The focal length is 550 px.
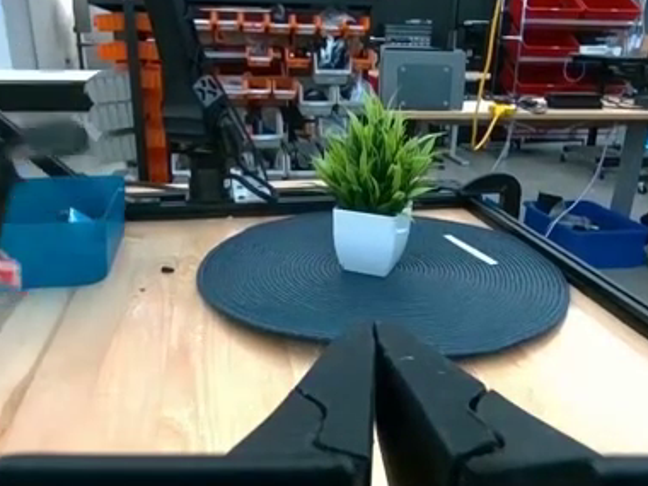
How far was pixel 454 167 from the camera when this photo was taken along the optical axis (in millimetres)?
3632

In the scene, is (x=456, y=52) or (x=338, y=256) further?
(x=456, y=52)

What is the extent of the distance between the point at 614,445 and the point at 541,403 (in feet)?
0.170

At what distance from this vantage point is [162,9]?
2.034 ft

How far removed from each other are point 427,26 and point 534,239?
4.368 m

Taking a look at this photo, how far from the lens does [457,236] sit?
2.215 feet

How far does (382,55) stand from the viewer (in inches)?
92.43

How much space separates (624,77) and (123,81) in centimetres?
290.5

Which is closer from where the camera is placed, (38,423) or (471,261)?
(38,423)

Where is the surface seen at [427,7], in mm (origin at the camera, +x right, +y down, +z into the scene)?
(853, -1946, 4587)

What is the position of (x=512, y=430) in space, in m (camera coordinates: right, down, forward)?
(0.022, 0.022, 0.063)

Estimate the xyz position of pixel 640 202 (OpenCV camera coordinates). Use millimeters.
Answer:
(1938, -251, 3391)

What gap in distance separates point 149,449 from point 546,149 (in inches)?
196.48

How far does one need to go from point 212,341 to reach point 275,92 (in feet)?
6.672

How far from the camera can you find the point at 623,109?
8.906 ft

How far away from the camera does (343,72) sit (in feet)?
7.567

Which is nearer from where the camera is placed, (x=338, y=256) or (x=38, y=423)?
(x=38, y=423)

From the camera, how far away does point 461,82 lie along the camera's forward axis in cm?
245.9

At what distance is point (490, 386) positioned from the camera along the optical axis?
1.309 feet

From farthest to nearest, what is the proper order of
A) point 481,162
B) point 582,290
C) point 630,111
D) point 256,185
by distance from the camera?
point 481,162, point 630,111, point 256,185, point 582,290

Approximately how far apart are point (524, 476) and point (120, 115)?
3.115 metres

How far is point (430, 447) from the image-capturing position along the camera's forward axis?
2.72 inches

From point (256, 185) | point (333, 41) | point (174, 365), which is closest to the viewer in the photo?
point (174, 365)
